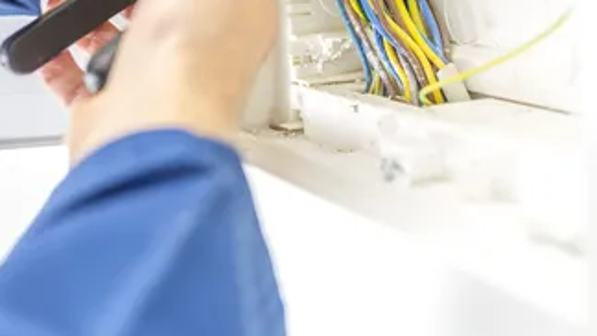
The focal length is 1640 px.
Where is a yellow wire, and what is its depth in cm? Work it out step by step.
Location: (496, 60)
Edges: (419, 98), (572, 12)
Size in the image = sqrt((572 - 419)^2 + (98 - 12)^2) = 176 px
Real size: about 10.5 cm
Depth = focal length * real size / size in the image = 1640 * 10.5 / 176 = 97.8 cm
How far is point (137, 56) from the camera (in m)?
0.78
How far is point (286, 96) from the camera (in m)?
1.05
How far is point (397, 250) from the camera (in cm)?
84.1
